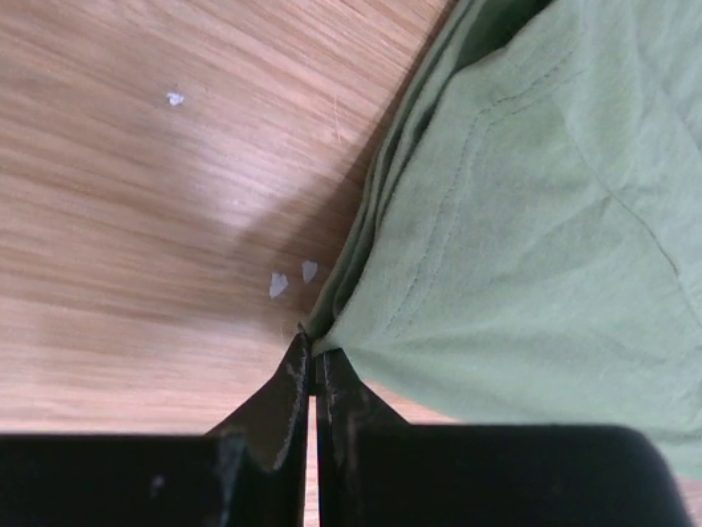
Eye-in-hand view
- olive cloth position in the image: (539, 213)
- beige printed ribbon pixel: not found
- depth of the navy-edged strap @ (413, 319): can't see any navy-edged strap
